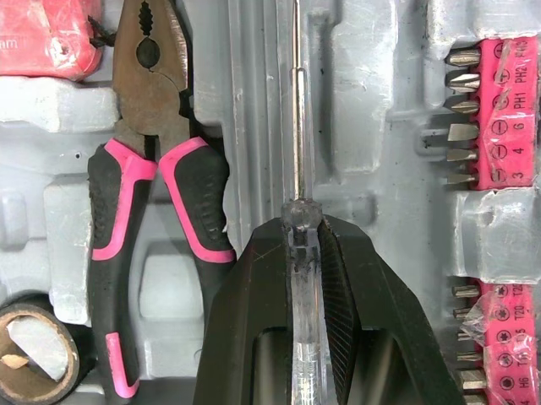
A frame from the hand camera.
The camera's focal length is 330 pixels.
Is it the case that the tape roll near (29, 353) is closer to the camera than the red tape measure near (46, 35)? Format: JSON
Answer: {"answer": false}
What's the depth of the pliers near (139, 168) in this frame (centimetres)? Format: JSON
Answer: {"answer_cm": 11.7}
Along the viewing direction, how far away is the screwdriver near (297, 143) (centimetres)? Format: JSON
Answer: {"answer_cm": 10.9}
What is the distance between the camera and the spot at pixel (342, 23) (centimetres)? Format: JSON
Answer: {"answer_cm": 11.1}
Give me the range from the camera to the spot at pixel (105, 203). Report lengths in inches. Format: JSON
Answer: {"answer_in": 4.7}
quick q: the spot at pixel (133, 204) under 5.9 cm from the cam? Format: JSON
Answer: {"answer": false}
